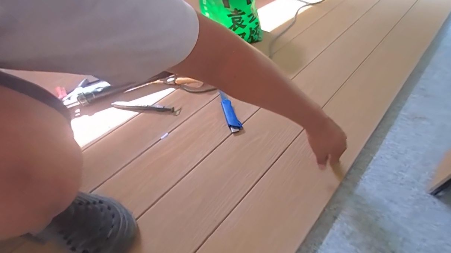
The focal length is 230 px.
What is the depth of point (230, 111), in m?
0.697
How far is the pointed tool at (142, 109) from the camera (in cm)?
75.1
